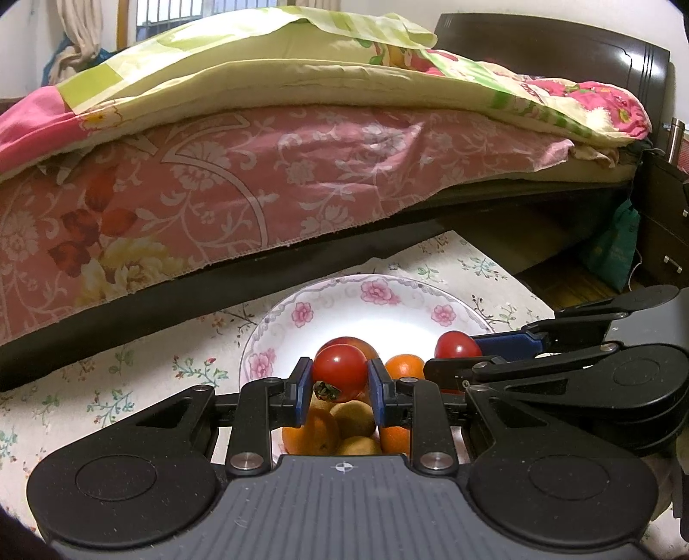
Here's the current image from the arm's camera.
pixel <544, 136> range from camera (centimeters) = 39
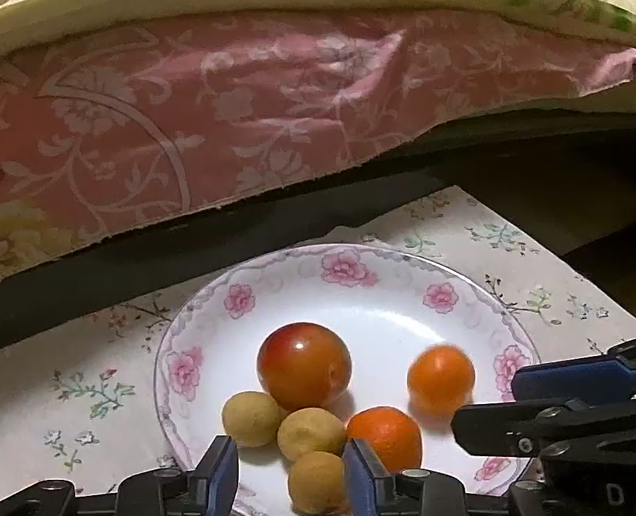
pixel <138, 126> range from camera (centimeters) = 27
